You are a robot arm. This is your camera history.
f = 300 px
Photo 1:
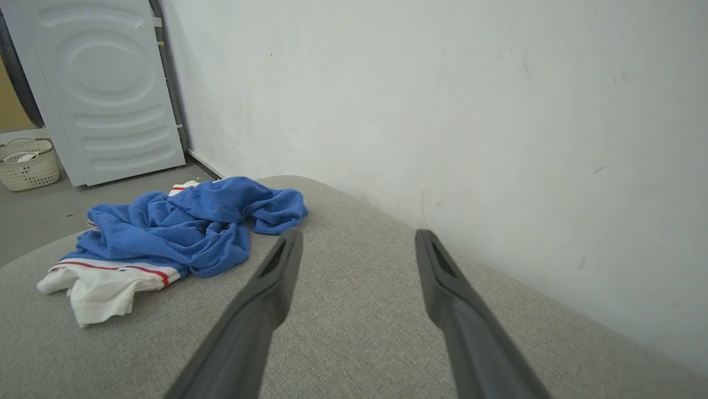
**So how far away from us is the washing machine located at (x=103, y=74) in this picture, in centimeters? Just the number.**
117.1

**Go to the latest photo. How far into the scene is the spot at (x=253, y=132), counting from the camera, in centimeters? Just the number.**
98.7

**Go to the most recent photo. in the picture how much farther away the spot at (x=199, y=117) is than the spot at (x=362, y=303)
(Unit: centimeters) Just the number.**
106.1

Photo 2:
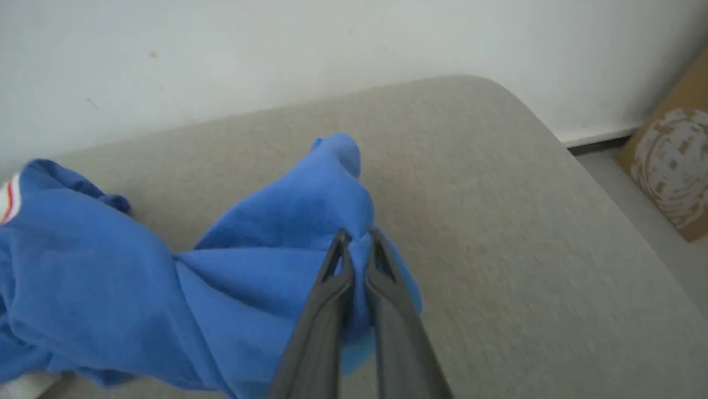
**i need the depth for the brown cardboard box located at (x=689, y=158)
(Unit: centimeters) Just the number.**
51.1

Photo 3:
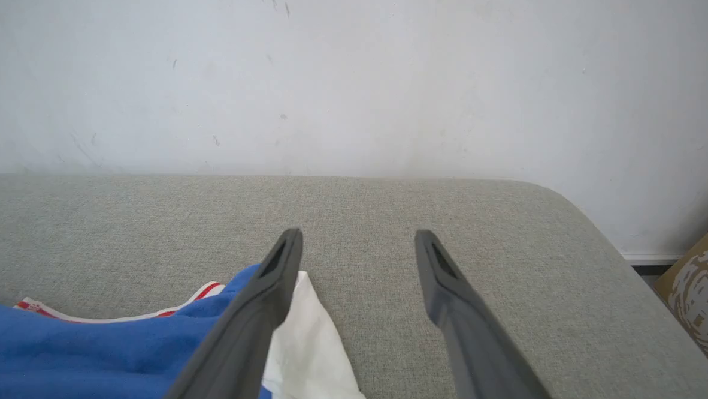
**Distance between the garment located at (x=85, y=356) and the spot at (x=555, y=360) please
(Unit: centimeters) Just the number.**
32.3

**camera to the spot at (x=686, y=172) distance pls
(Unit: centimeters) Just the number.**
52.9

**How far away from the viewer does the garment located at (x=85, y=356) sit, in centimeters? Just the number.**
17.1

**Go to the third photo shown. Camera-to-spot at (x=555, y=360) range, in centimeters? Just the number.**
22.4

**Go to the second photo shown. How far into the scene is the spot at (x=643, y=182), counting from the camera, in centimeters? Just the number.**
60.6

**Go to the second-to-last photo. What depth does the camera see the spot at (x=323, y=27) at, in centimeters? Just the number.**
39.4

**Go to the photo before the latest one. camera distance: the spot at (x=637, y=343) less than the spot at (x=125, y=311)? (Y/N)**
N

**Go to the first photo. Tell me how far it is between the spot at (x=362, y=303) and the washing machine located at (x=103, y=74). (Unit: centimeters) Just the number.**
147.9

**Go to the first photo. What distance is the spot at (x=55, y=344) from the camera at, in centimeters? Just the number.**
24.2

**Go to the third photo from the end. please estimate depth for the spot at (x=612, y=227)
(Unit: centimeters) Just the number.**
34.6

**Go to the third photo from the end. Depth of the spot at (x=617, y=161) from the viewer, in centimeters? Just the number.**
32.5

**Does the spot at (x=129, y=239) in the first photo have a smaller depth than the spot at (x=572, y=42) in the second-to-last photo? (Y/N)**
Y

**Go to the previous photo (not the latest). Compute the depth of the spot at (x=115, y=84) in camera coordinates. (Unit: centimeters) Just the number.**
40.7

